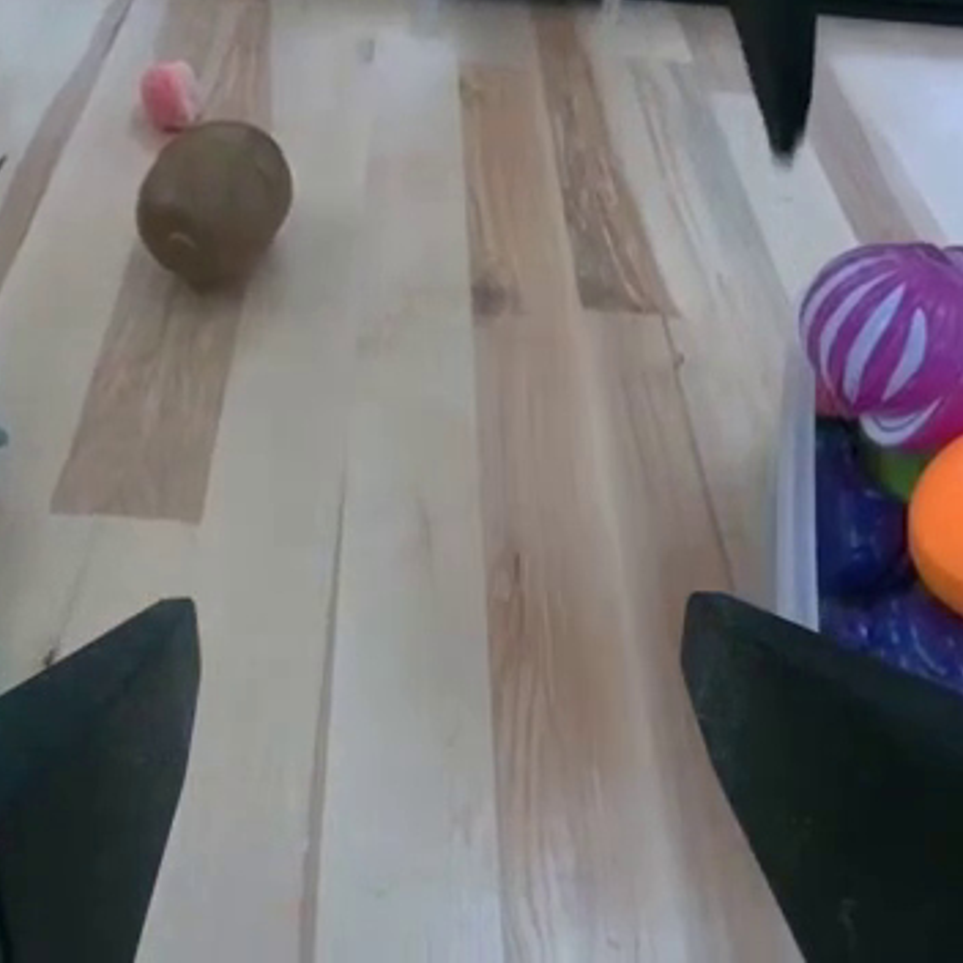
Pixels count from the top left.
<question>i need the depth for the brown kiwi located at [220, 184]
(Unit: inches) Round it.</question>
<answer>12 in or so.</answer>
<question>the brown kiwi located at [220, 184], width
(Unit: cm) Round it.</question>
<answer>Probably around 5 cm.</answer>
